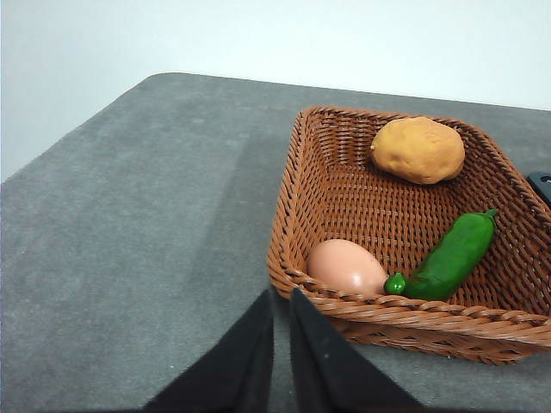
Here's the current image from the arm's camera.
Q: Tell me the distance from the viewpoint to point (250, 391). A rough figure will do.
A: 8 cm
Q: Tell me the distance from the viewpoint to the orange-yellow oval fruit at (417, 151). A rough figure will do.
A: 37 cm
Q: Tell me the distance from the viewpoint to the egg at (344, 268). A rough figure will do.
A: 24 cm
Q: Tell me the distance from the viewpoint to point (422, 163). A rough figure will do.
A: 37 cm
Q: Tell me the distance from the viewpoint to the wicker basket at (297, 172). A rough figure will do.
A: 30 cm
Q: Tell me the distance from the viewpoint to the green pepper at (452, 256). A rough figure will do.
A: 27 cm
